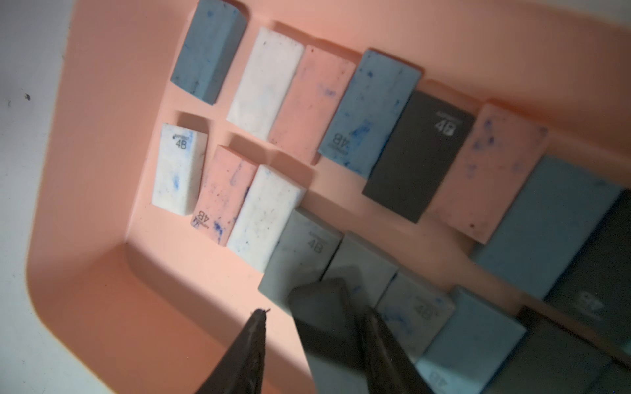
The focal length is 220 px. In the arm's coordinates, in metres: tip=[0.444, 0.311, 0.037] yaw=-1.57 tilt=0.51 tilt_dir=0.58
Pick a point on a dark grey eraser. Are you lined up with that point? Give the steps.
Dark grey eraser: pixel (324, 320)
Going straight down, the gripper lands at: (314, 321)
Offset right in the picture ~ 0.005 m
Offset up in the picture ~ 0.003 m
Picture right, in the arm's axes = (cos(yaw), sin(yaw)) = (cos(-1.57), sin(-1.57)) = (0.001, -1.000)
Picture up, in the arm's axes = (-sin(yaw), cos(yaw)) = (1.000, 0.001)
Move = offset right * picture right + offset up * picture up = 0.005 * (0.001, -1.000) + 0.003 * (1.000, 0.001) = (0.003, -0.005) m
Goal = tip + move = (0.444, 0.311) + (0.003, -0.005) = (0.447, 0.306) m
Length of the move = sqrt(0.003**2 + (-0.005)**2) = 0.006 m
Lined up (within 0.02 m)? 0.006 < 0.02, so yes
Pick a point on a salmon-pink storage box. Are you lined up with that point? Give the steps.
Salmon-pink storage box: pixel (86, 273)
Going straight down, the gripper lands at: (314, 321)
Offset right in the picture ~ -0.139 m
Offset up in the picture ~ 0.005 m
Picture right, in the arm's axes = (cos(yaw), sin(yaw)) = (cos(-1.57), sin(-1.57)) = (0.001, -1.000)
Picture up, in the arm's axes = (-sin(yaw), cos(yaw)) = (1.000, 0.001)
Move = offset right * picture right + offset up * picture up = -0.139 * (0.001, -1.000) + 0.005 * (1.000, 0.001) = (0.005, 0.139) m
Goal = tip + move = (0.444, 0.311) + (0.005, 0.139) = (0.449, 0.450) m
Length of the move = sqrt(0.005**2 + 0.139**2) = 0.139 m
Lined up (within 0.02 m)? 0.139 >= 0.02, so no
